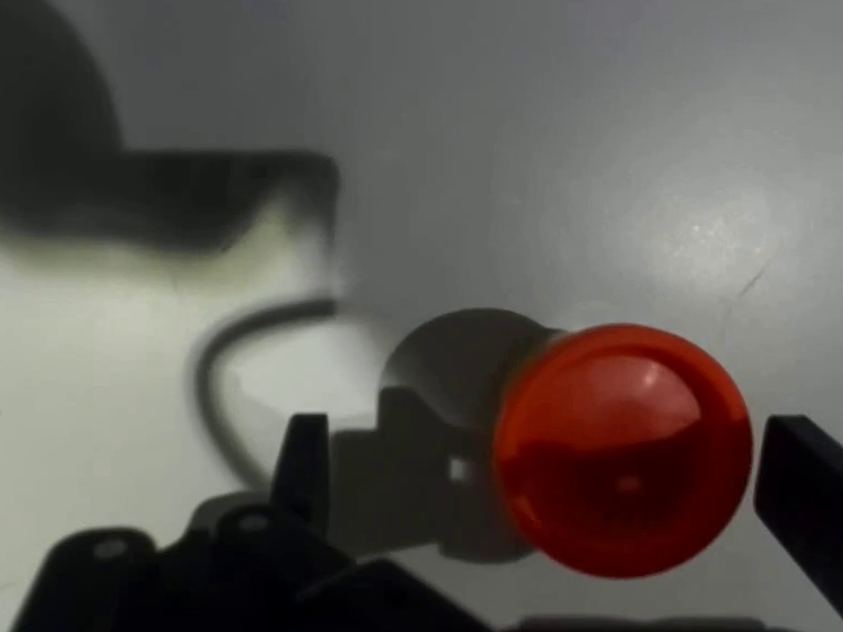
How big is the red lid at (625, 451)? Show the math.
Physical size ~ 5.1 cm
Endpoints: (494, 451), (751, 451)
Apparent size = 751 - 494 = 257 px
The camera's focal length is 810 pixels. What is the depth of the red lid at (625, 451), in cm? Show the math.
Distance from the camera = focal length * physical size / apparent size = 810 * 5.1 / 257 = 16.1 cm
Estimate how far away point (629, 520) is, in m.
0.164
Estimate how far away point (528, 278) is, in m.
0.209
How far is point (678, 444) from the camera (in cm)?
16.5
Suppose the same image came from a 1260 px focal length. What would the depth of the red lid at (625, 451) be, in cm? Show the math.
Distance from the camera = focal length * physical size / apparent size = 1260 * 5.1 / 257 = 25.0 cm
